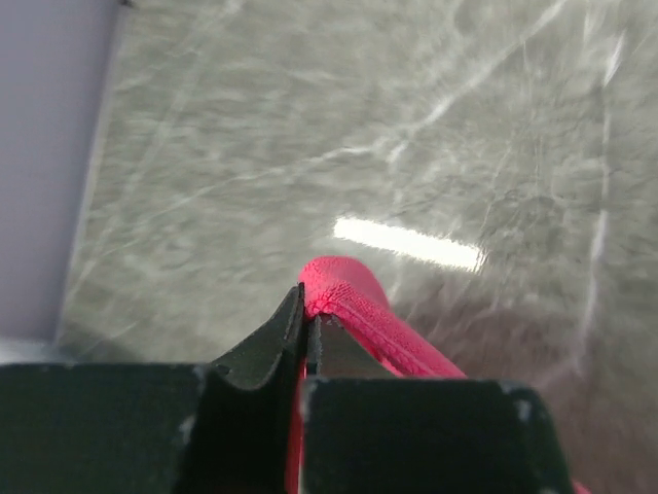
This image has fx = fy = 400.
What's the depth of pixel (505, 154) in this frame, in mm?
271 mm.
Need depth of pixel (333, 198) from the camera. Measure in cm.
32 cm.
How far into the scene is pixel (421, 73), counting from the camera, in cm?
30 cm.
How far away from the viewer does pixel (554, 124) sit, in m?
0.26 m.
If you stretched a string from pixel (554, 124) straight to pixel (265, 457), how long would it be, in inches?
11 in.
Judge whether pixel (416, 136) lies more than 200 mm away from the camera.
Yes.
